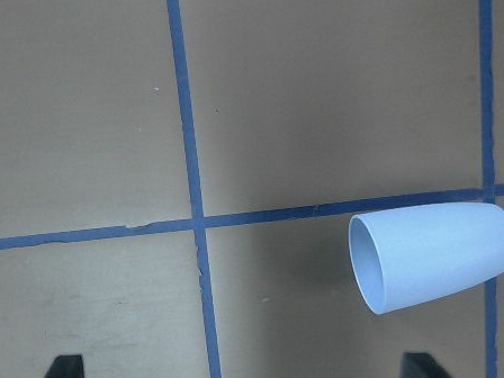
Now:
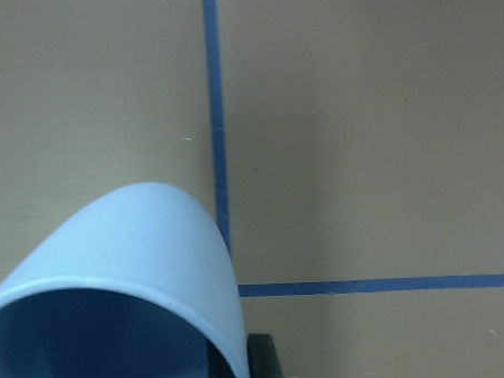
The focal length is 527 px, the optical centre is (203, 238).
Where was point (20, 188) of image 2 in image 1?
[17, 144]
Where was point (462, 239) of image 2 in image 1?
[410, 162]
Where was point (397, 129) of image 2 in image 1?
[339, 66]
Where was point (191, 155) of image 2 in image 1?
[160, 104]
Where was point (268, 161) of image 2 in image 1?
[227, 104]
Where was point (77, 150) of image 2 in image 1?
[62, 107]
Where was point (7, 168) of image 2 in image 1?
[5, 127]
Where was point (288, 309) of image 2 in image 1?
[256, 238]
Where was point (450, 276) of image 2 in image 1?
[402, 197]
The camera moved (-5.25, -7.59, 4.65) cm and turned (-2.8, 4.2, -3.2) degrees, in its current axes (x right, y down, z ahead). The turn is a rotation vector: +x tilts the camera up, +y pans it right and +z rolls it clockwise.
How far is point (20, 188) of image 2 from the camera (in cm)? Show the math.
Match in image 1: (17, 144)
Lens distortion: small
Corrected for the turn = (17, 144) rotated by (2.8, -4.2, 3.2) degrees = (-23, 102)
Disparity in y = 102 − 188 = -86 px
Pixels from centre = 102 − 238 = -136 px
Depth = (focal length × move down − pixels from centre × move ahead) / disparity = (527 × (-7.59) − (-136) × 4.65) / (-86) = (-3999.93 − (-632.4)) / (-86) = -3367.53 / (-86) = 39.2 cm
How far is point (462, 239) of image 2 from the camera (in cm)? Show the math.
Match in image 1: (410, 162)
Lens distortion: small
Corrected for the turn = (410, 162) rotated by (2.8, -4.2, 3.2) degrees = (372, 148)
Disparity in y = 148 − 239 = -91 px
Pixels from centre = 148 − 238 = -90 px
Depth = (focal length × move down − pixels from centre × move ahead) / disparity = (527 × (-7.59) − (-90) × 4.65) / (-91) = (-3999.93 − (-418.5)) / (-91) = -3581.43 / (-91) = 39.4 cm
